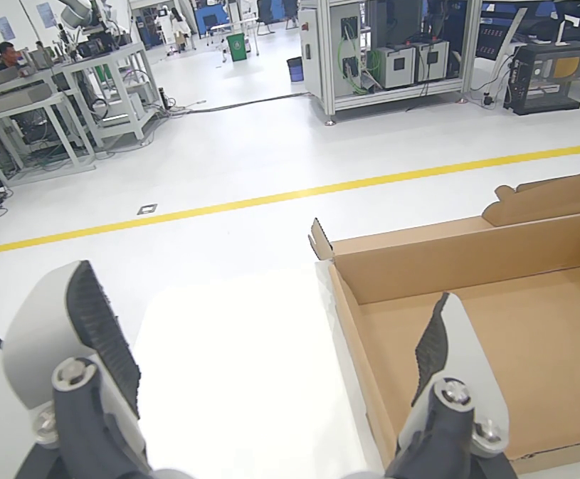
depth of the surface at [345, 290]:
14.1 in.
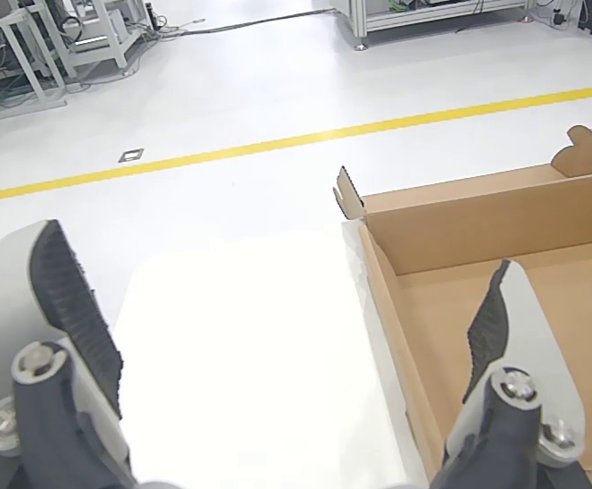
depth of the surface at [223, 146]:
84.9 in.
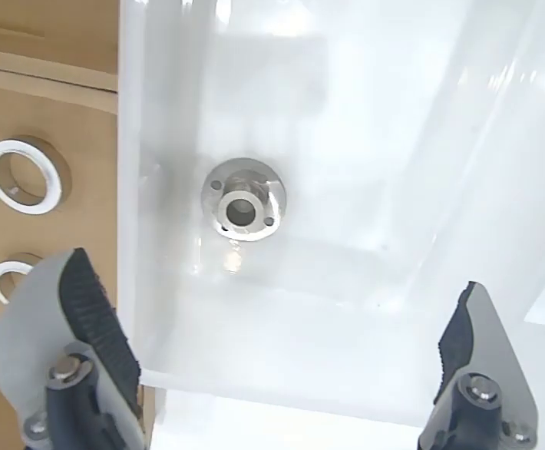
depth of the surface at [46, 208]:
9.6 in.
